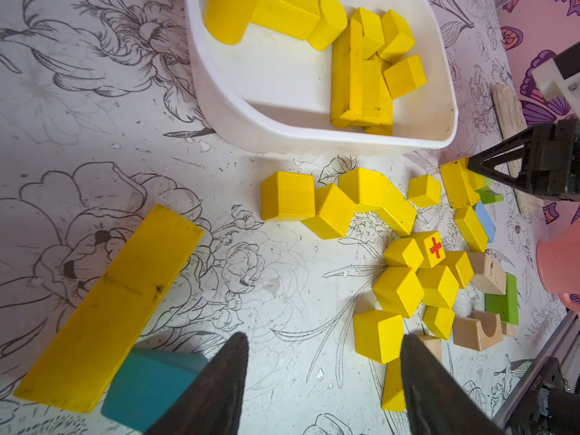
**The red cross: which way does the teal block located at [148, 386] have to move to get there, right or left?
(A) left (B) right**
(B) right

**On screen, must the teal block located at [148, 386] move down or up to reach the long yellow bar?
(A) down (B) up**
(B) up

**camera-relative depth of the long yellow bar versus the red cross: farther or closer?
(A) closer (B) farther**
(A) closer

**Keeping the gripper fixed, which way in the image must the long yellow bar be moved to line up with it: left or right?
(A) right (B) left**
(A) right

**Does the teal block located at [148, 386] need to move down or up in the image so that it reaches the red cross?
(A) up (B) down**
(A) up

